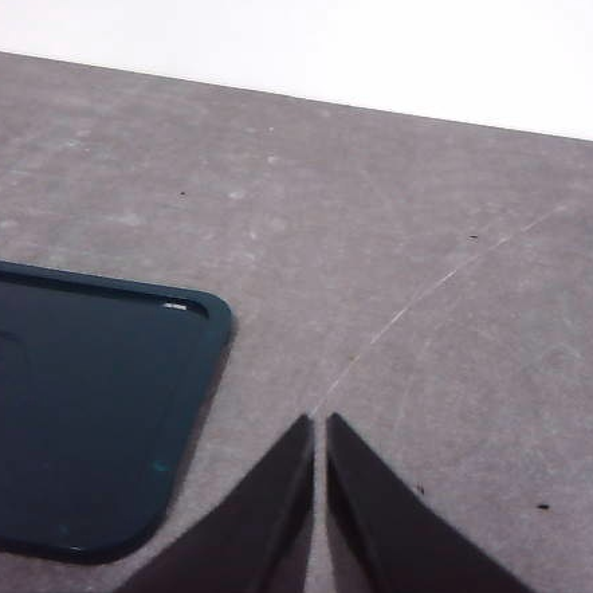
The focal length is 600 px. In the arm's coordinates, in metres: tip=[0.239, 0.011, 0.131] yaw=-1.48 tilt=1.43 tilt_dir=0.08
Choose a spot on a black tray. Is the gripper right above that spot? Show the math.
Black tray: pixel (42, 392)
Where the gripper would land: below the image
Error right in the image ~ -0.116 m
Error up in the image ~ 0.122 m
Image right, in the arm's axes = (cos(yaw), sin(yaw)) = (cos(-1.48), sin(-1.48)) = (0.091, -0.996)
Image up, in the arm's axes = (-sin(yaw), cos(yaw)) = (0.996, 0.091)
Move = error right * image right + error up * image up = -0.116 * (0.091, -0.996) + 0.122 * (0.996, 0.091) = (0.111, 0.127) m
New position = tip + move = (0.239, 0.011) + (0.111, 0.127) = (0.350, 0.138) m
Length of the move = sqrt(0.111**2 + 0.127**2) = 0.169 m
Lined up (within 0.02 m)? 0.169 >= 0.02, so no
